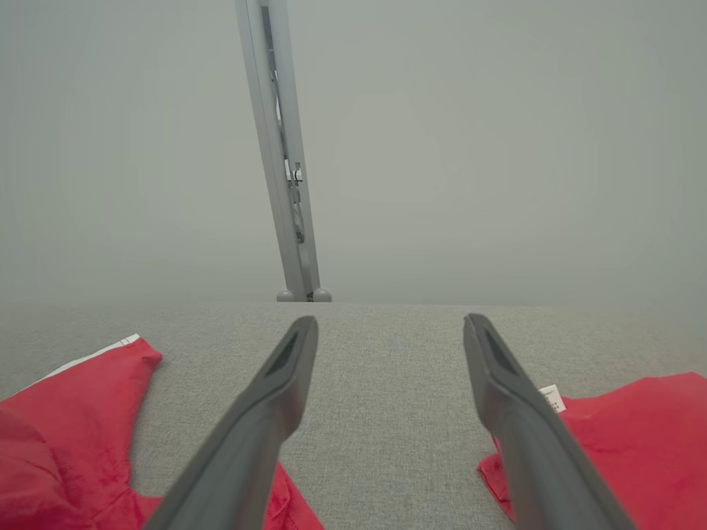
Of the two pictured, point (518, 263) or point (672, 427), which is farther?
point (518, 263)

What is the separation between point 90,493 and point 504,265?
2.217 feet

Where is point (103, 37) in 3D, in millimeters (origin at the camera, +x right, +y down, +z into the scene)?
(-416, -379, 654)

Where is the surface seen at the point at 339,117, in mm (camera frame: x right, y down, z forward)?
(-23, -251, 648)

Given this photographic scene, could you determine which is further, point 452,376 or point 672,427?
point 452,376

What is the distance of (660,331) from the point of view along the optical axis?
38.1 centimetres

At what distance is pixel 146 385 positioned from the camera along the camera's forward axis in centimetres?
32.2

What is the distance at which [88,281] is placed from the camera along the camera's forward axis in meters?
0.880

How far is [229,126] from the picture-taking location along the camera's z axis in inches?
26.78

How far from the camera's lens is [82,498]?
22.8 centimetres

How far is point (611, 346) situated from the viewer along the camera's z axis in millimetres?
353

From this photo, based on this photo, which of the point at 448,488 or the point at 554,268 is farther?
the point at 554,268

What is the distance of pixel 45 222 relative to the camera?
0.830m

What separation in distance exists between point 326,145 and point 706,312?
2.667ft

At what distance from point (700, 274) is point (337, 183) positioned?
71.2cm

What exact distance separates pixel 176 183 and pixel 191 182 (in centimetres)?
3.0

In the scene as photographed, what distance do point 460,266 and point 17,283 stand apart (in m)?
1.042

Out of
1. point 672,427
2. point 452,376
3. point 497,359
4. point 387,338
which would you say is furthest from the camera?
point 387,338

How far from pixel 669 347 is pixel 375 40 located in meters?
0.581

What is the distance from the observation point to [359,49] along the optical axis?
60.0 centimetres

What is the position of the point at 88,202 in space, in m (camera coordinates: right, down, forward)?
(-0.539, -0.125, 0.790)

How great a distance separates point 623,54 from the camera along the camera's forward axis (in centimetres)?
52.7

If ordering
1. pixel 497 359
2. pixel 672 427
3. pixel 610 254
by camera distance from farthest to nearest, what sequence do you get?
pixel 610 254 > pixel 672 427 > pixel 497 359
